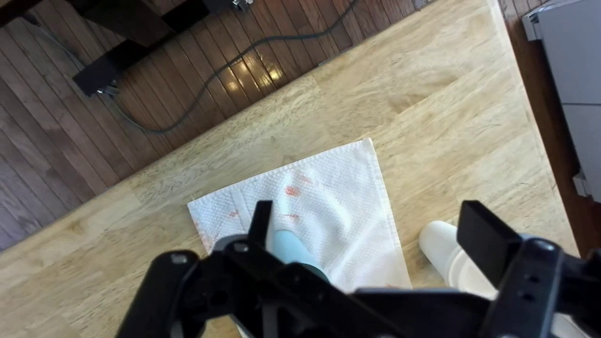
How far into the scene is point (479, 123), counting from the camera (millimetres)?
506 millimetres.
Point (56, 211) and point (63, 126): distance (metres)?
0.345 metres.
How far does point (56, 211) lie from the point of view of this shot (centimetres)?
136.6 centimetres.
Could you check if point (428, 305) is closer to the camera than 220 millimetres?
Yep.
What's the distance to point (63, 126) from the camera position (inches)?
50.7 inches.
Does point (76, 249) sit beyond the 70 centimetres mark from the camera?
Nope.
